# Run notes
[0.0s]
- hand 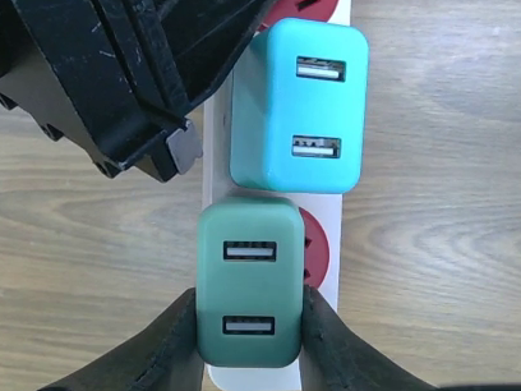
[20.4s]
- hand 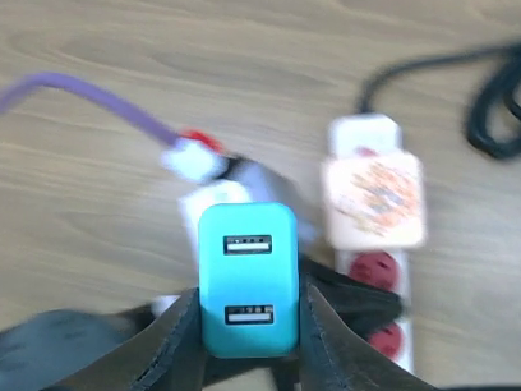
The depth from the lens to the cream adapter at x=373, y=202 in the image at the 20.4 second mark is 28.8 cm.
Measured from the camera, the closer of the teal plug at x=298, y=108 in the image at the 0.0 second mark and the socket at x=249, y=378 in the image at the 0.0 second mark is the teal plug.
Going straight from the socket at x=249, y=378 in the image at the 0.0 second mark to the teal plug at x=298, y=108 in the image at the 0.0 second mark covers 9.7 cm.
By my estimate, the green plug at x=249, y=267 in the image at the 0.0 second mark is 12.5 cm from the camera.
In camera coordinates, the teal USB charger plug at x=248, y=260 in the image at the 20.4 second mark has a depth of 12.9 cm.
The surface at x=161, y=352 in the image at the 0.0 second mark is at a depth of 9.5 cm.
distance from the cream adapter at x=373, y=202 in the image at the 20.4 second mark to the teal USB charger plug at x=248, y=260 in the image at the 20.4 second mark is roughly 17.3 cm
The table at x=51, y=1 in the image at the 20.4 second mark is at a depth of 44.8 cm.
